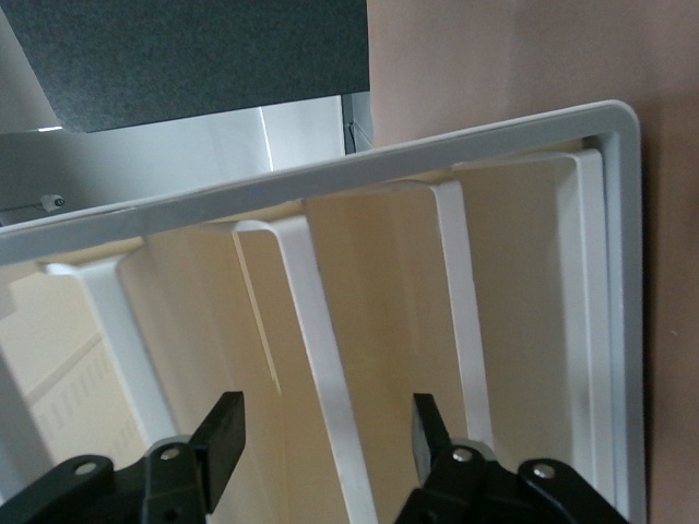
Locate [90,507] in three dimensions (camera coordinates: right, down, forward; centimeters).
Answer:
(-6.2, 5.6, 9.8)

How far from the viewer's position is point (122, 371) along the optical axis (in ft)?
0.486

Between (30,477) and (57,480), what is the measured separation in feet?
0.342

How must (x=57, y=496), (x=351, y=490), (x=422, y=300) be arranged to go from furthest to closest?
(x=422, y=300) → (x=351, y=490) → (x=57, y=496)

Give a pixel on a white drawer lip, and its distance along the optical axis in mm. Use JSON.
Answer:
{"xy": [329, 348], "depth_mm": 166}

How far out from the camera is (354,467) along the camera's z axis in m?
0.181

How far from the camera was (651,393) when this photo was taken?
0.214 metres

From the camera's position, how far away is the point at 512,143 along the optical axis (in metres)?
0.171

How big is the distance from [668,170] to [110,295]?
22.6 cm

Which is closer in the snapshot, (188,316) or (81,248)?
(81,248)

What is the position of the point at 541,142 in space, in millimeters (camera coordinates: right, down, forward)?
(78, -51, 174)

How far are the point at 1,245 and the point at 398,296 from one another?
0.539 feet

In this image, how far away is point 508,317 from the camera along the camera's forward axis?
0.267 metres

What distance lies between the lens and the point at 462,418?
20.8cm

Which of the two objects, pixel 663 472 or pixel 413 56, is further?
pixel 413 56

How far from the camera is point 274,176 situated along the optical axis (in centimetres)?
15.5

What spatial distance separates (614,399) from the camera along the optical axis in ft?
0.700

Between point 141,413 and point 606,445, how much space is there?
227 mm
